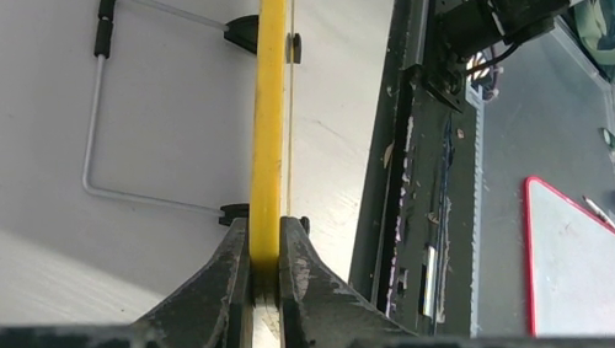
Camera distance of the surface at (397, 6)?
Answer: 24.8in
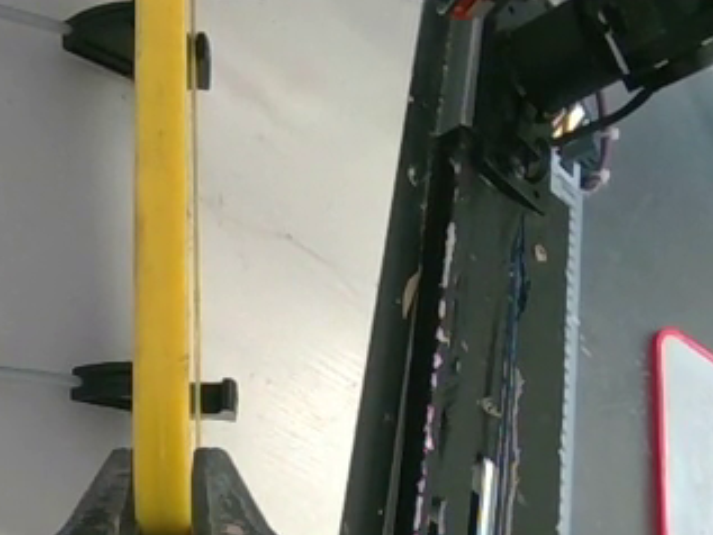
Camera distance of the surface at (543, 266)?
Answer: 25.7in
